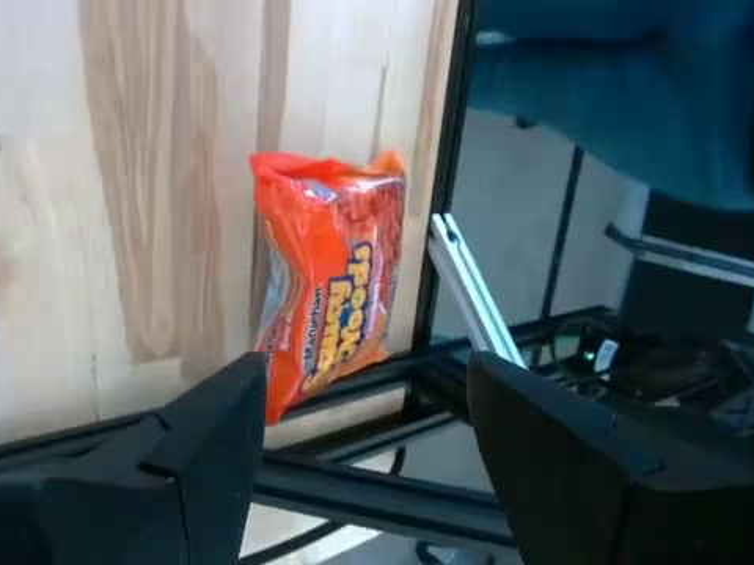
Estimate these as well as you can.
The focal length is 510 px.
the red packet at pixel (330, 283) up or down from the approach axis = Down.
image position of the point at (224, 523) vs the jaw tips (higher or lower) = Lower.
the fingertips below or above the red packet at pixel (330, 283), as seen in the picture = Below.
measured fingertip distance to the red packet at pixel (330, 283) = 5.8 inches.
